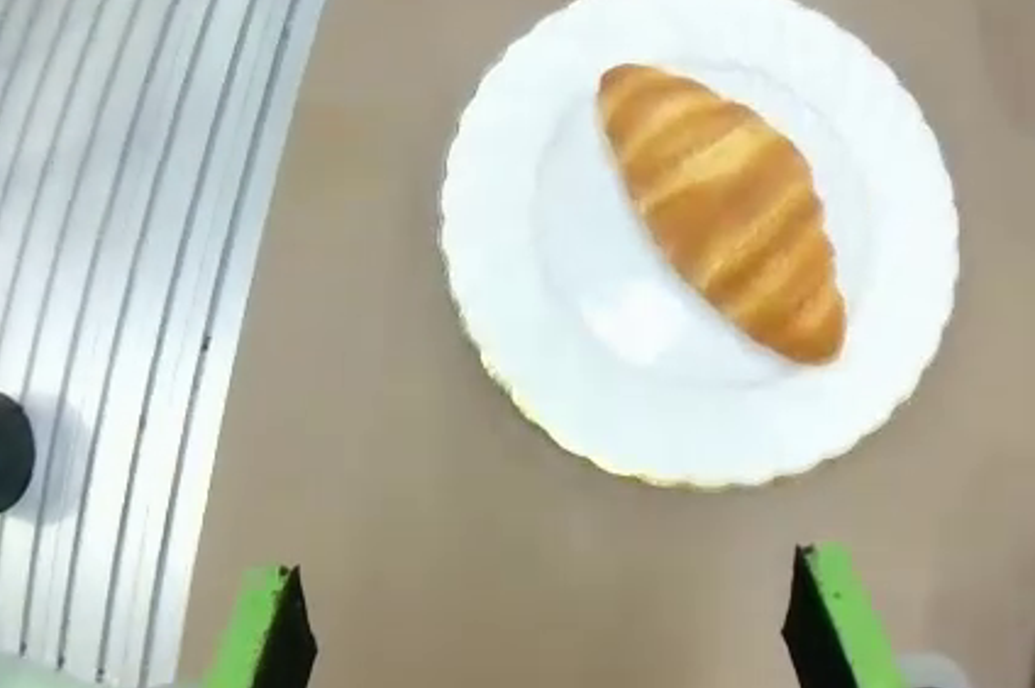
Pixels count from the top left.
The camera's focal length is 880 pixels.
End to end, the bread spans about fourteen centimetres.
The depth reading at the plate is thirty-five centimetres.
